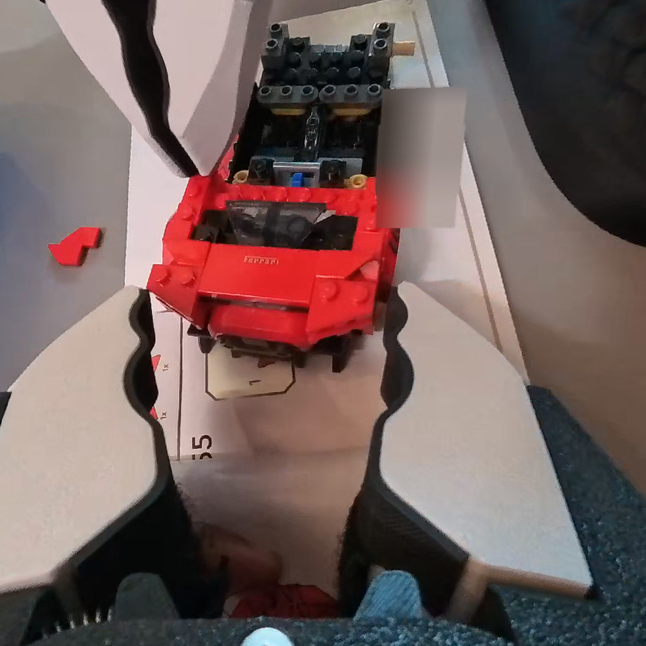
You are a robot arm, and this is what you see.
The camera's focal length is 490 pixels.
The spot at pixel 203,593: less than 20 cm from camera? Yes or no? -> yes
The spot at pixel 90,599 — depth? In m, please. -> roughly 0.063 m
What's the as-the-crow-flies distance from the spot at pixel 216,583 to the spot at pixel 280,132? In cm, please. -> roughly 15.3 cm
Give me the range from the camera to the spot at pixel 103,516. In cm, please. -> roughly 6.5 cm
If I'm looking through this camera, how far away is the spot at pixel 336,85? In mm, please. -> roughly 183 mm
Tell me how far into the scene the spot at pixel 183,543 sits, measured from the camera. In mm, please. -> roughly 125 mm
